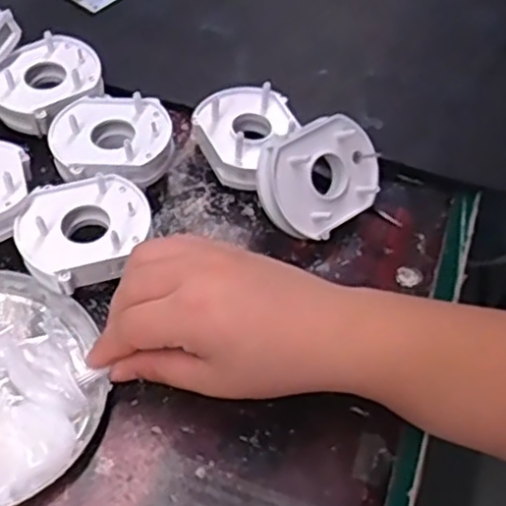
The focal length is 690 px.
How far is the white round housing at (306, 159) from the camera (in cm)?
39.8
